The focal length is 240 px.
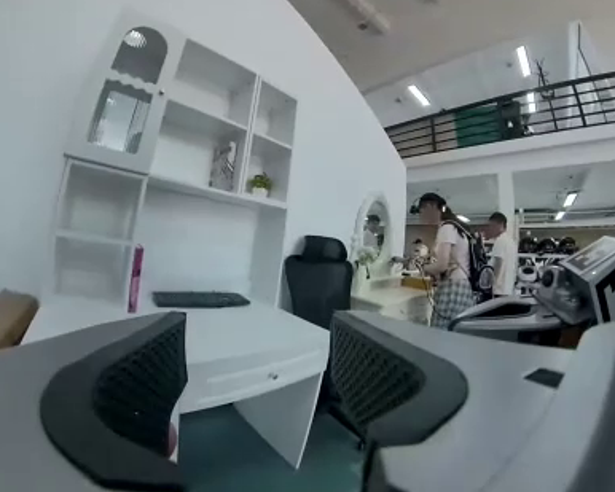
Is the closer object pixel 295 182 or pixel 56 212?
pixel 56 212

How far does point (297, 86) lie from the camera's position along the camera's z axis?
1.565 m

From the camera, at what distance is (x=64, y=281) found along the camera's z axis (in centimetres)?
73.7

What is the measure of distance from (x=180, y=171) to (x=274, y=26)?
4.708ft

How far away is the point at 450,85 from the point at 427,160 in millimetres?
2885

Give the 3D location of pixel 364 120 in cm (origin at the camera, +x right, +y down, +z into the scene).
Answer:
(61.7, -125.0, 222.9)

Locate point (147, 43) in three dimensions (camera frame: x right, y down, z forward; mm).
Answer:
(-649, -830, 625)

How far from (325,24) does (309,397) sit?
7.361m

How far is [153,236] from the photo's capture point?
3.386ft

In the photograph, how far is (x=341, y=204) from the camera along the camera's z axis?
2004 millimetres

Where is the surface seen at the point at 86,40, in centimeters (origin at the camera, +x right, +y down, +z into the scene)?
(-107.4, -98.4, 58.7)

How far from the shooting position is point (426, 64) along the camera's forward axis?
472.3 centimetres

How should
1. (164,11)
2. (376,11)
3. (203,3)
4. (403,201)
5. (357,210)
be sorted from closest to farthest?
(164,11), (203,3), (357,210), (403,201), (376,11)

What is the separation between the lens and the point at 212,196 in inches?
43.05

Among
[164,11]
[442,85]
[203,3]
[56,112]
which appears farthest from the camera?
[442,85]

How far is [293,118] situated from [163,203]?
87.4cm

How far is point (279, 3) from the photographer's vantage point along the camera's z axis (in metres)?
1.369

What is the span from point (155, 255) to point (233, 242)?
0.445 metres

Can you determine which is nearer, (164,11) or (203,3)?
(164,11)

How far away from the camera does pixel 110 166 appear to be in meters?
0.620

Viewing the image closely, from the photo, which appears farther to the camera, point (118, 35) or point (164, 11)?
point (164, 11)

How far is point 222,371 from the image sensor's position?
654 millimetres

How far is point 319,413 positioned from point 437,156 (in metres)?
4.869
